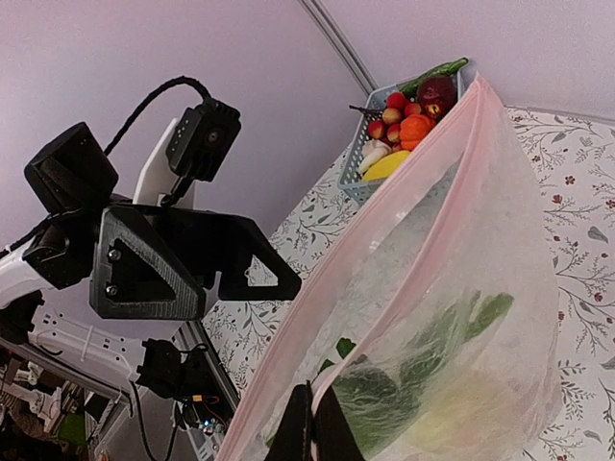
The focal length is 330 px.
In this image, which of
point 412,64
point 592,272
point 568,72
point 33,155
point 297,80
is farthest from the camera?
point 297,80

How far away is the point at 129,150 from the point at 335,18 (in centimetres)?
54.6

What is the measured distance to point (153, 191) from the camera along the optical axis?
0.207 meters

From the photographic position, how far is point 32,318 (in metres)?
0.356

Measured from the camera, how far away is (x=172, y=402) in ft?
1.907

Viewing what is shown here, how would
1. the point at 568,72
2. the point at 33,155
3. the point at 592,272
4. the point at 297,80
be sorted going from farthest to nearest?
the point at 297,80
the point at 33,155
the point at 568,72
the point at 592,272

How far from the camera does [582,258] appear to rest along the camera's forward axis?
298 millimetres

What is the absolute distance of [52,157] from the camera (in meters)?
0.190

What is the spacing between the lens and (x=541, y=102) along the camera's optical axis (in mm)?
461

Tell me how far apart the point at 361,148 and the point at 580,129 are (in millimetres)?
404

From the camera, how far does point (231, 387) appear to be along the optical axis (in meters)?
0.526

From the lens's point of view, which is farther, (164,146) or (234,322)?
(234,322)

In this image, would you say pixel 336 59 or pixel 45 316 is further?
pixel 336 59

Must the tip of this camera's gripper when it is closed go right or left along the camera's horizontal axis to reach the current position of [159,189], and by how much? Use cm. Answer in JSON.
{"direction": "left", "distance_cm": 10.5}

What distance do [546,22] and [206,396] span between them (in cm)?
82.9

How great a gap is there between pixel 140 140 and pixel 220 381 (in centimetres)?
48.0

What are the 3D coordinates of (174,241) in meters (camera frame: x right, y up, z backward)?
(-0.092, -0.009, -0.212)

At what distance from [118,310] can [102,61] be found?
1.826ft

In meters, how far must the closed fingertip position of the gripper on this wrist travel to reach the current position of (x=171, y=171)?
0.174

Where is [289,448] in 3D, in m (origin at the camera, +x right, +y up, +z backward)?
(-0.004, -0.049, -0.061)

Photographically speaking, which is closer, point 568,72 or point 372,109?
point 568,72

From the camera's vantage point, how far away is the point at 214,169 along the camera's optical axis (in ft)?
0.722

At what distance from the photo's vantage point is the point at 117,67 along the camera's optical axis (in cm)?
49.8

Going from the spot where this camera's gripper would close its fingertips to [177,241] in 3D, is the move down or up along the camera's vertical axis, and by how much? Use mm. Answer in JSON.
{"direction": "up", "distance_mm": 44}

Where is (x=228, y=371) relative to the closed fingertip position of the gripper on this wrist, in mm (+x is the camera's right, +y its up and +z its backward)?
(-149, -208, -456)

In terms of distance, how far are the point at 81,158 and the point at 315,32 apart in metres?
0.665

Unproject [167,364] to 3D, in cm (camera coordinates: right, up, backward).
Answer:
(-23.3, -22.4, -47.7)
